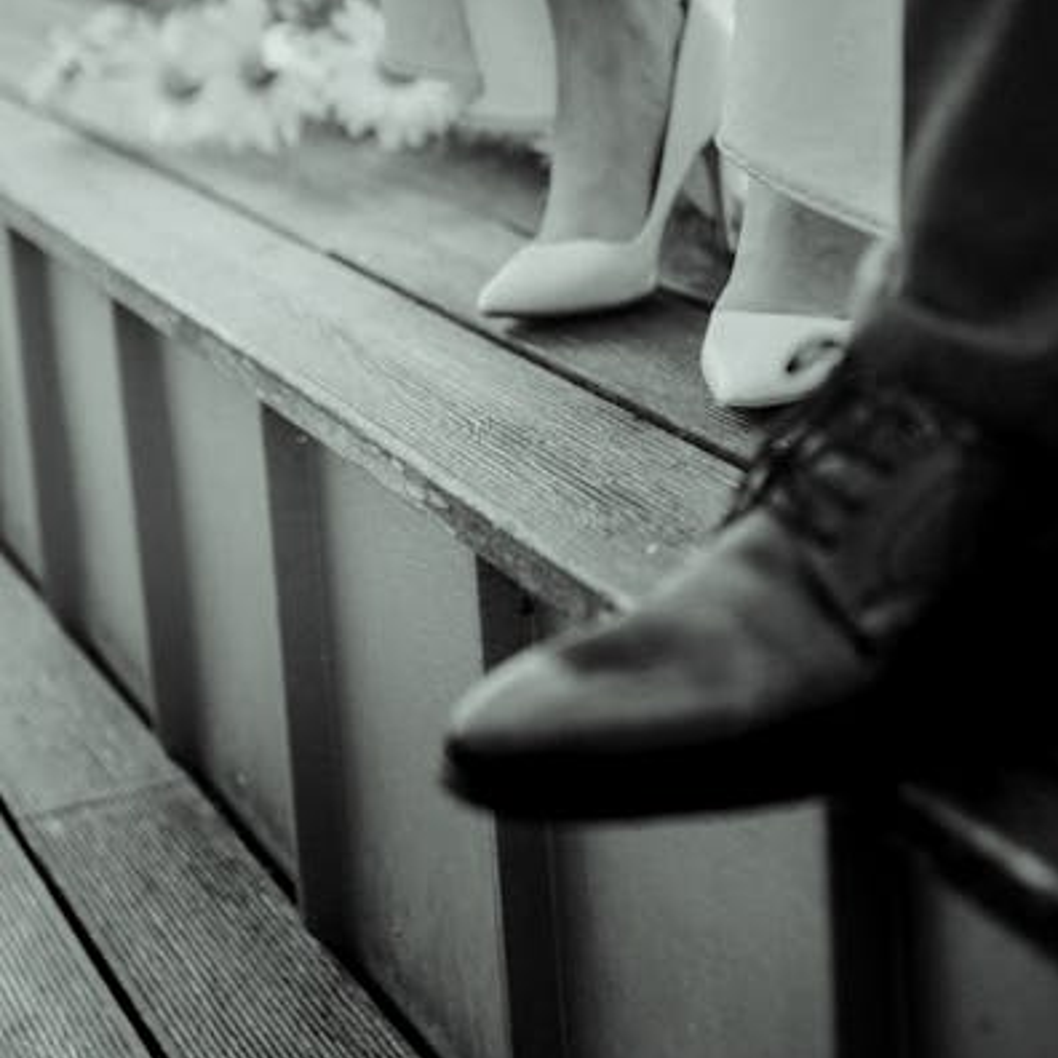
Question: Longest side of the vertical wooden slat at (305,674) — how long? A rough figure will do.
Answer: 27 centimetres

